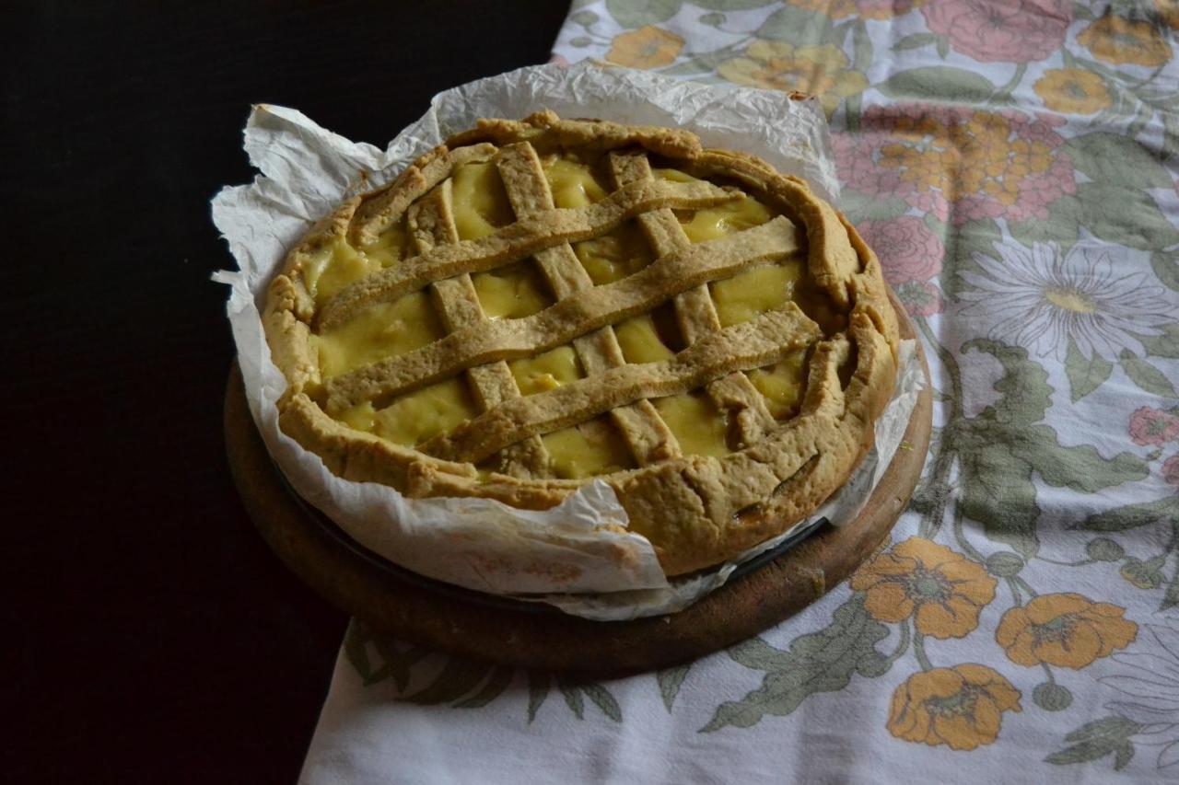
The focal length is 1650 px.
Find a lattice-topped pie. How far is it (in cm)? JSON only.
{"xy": [589, 334], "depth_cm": 70.5}
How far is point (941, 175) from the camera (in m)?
0.874
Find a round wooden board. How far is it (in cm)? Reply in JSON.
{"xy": [561, 629], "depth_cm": 65.5}
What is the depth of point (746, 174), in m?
0.771
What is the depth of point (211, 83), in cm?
95.0
